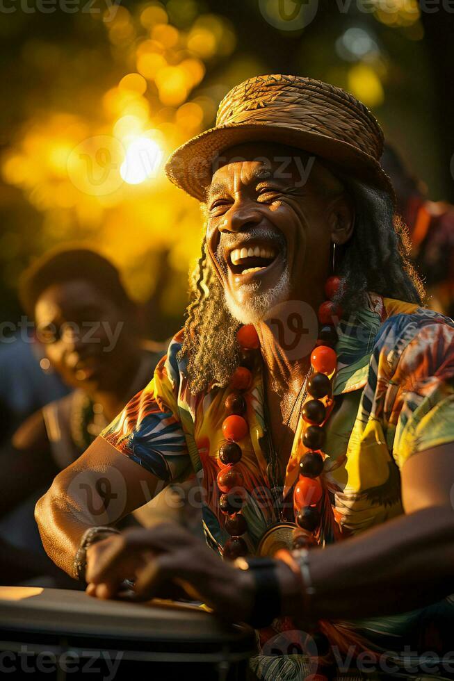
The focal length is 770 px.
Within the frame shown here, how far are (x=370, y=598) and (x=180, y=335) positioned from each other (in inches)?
53.0

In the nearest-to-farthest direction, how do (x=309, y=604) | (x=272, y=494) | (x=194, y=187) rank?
1. (x=309, y=604)
2. (x=272, y=494)
3. (x=194, y=187)

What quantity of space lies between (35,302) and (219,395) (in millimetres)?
2489

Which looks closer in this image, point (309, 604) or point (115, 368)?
point (309, 604)

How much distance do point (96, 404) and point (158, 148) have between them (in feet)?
5.54

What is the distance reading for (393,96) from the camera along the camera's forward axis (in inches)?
181

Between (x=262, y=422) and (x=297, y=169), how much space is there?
2.73ft

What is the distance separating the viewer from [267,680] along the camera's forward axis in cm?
213

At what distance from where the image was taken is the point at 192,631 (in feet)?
5.19

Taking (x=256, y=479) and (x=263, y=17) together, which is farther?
(x=263, y=17)

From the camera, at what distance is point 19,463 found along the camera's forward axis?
4.75 meters

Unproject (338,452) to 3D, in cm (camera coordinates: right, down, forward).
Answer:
(32, 32, 223)

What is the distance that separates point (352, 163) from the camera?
2527mm

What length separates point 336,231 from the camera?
102 inches

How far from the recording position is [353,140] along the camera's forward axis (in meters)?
2.49

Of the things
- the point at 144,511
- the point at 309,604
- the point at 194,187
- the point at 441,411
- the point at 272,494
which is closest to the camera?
the point at 309,604

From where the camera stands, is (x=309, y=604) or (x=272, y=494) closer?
(x=309, y=604)

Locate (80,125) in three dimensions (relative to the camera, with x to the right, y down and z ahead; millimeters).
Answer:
(-957, -1410, 5070)

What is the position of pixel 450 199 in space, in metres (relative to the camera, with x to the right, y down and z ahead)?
(1.27, -0.80, 4.39)

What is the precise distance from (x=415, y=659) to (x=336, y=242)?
1.30 meters

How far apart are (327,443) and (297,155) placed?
3.11 feet

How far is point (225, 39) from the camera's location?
194 inches

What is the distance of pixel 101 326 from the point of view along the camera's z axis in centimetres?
463
